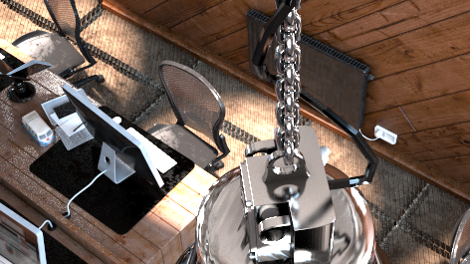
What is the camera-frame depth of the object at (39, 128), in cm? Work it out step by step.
Edge pixels: (25, 114), (50, 143)
Real size across the view ≈ 25.0 cm
Size in the image = √((50 - 25)² + (143 - 114)²) = 38 px
Focal length ≈ 880 px
Distance = focal length × real size / size in the image = 880 × 25.0 / 38 = 578.9 cm
